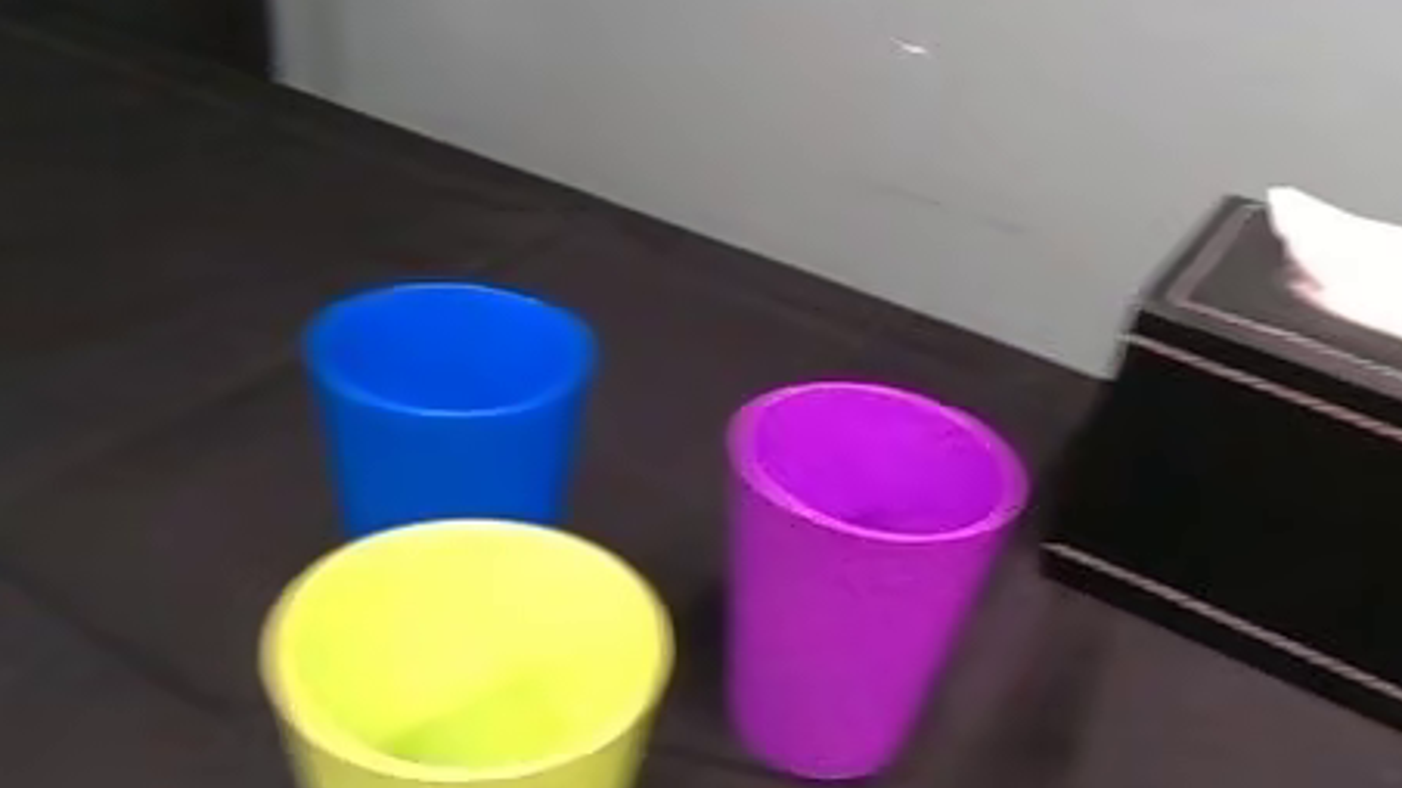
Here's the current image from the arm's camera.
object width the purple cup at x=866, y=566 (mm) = 57
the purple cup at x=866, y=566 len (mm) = 94
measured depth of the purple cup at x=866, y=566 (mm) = 249
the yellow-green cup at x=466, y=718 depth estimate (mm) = 244
